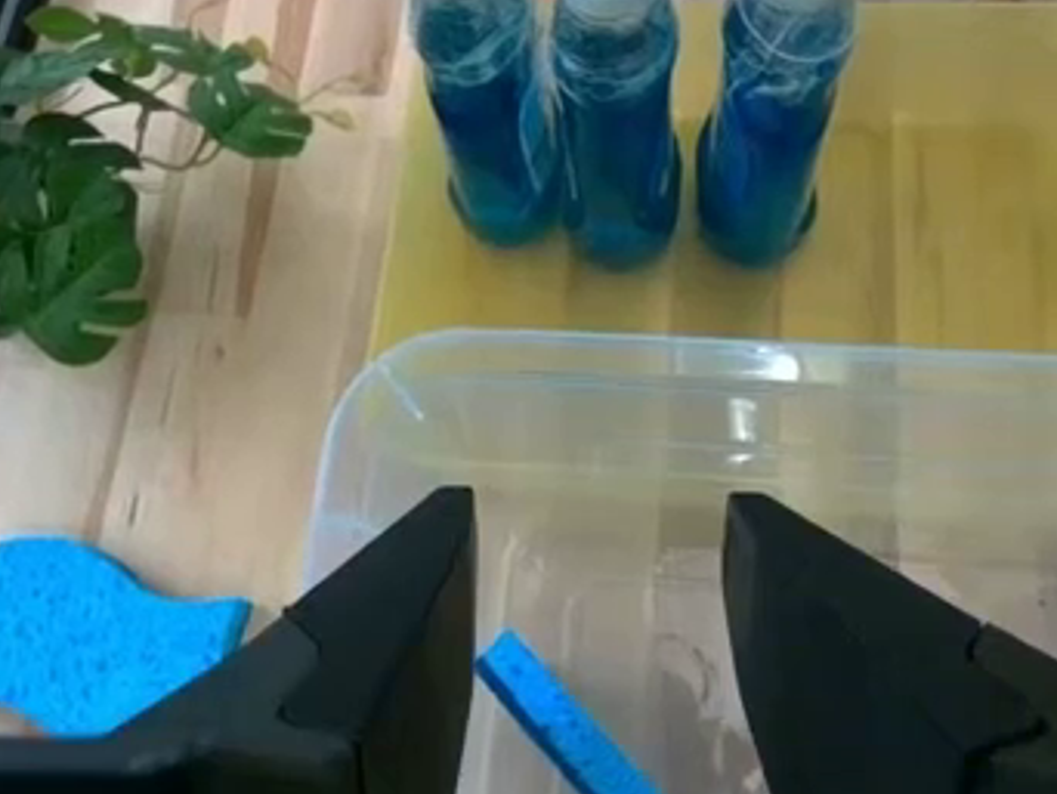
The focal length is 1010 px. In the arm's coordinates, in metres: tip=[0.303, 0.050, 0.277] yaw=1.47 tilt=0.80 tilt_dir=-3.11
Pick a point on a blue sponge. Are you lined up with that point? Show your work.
Blue sponge: at (594, 792)
Where the gripper would land if lowered straight down: (662, 752)
Error right in the picture ≈ -0.018 m
Error up in the picture ≈ -0.016 m
Picture right, in the arm's axes = (cos(yaw), sin(yaw)) = (cos(1.47), sin(1.47)) = (0.101, 0.995)
Picture up, in the arm's axes = (-sin(yaw), cos(yaw)) = (-0.995, 0.101)
Move = error right × picture right + error up × picture up = -0.018 × (0.101, 0.995) + (-0.016) × (-0.995, 0.101) = (0.014, -0.020) m
Goal = tip + move = (0.303, 0.050) + (0.014, -0.020) = (0.317, 0.030) m
Distance to move = √(0.014² + (-0.020)²) = 0.024 m
Lined up (within 0.02 m)? 0.024 ≥ 0.02, so no
